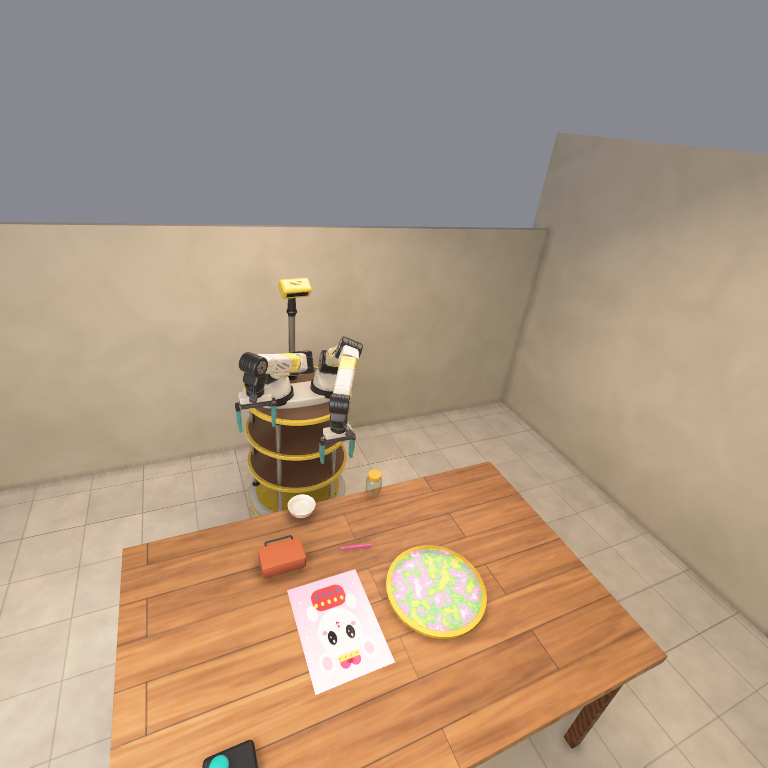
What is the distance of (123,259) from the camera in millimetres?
2398

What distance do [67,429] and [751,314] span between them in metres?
3.92

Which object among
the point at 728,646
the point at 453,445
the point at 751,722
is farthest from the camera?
the point at 453,445

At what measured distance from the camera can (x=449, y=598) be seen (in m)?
1.61

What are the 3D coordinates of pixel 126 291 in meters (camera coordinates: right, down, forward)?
(-1.434, -0.515, 2.483)

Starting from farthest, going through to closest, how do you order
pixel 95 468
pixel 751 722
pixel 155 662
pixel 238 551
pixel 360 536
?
1. pixel 95 468
2. pixel 751 722
3. pixel 360 536
4. pixel 238 551
5. pixel 155 662

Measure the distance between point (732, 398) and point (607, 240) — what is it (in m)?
1.26

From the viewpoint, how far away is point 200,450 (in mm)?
3198

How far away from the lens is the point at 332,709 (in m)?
1.29

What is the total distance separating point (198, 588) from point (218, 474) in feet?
5.22

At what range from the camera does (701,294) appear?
8.259 feet

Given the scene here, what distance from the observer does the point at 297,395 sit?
7.548ft

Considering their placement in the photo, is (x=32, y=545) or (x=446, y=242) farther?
(x=446, y=242)

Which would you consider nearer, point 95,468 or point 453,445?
point 95,468

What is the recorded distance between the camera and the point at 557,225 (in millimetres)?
3390

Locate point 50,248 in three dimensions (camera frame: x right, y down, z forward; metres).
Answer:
(-1.679, -0.682, 2.245)

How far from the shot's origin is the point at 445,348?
11.952 feet

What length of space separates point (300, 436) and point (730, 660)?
8.278 feet

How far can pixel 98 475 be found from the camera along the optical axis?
295.5 centimetres

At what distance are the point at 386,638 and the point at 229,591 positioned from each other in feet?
1.87

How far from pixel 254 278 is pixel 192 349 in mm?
597

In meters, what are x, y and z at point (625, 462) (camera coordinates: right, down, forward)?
(1.684, 0.548, 3.110)
